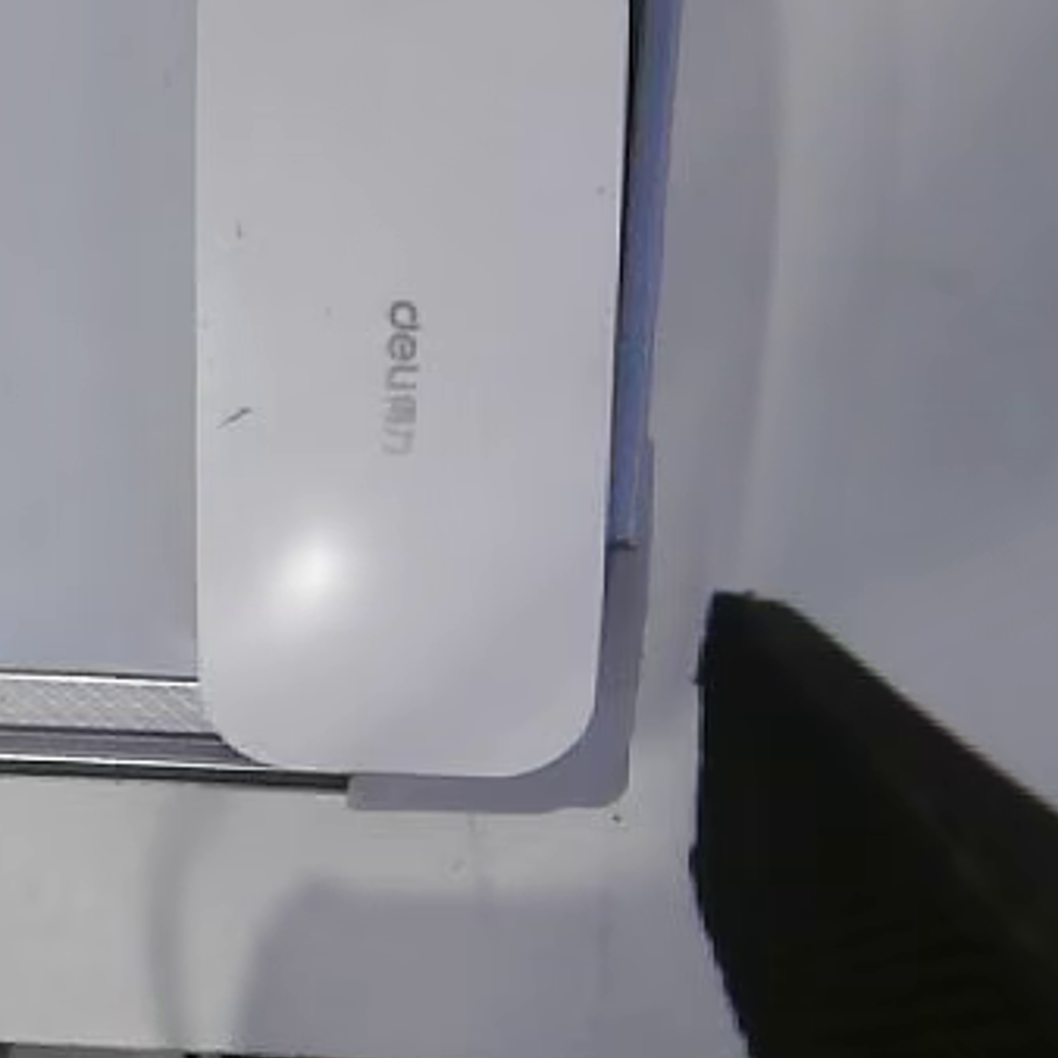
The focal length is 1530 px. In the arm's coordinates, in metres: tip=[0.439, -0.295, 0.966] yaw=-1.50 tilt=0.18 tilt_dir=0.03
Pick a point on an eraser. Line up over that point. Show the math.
Eraser: pixel (405, 342)
Going straight down, the gripper lands at: (289, 378)
Offset right in the image ≈ 0.017 m
Offset up in the image ≈ 0.006 m
Image right, in the arm's axes = (cos(yaw), sin(yaw)) = (cos(-1.50), sin(-1.50)) = (0.071, -0.997)
Image up, in the arm's axes = (-sin(yaw), cos(yaw)) = (0.997, 0.071)
Move = offset right × image right + offset up × image up = 0.017 × (0.071, -0.997) + 0.006 × (0.997, 0.071) = (0.007, -0.017) m
New position = tip + move = (0.439, -0.295) + (0.007, -0.017) = (0.446, -0.312) m
Distance to move = √(0.007² + (-0.017)²) = 0.018 m
Already lined up (within 0.02 m)? 0.018 < 0.02, so yes
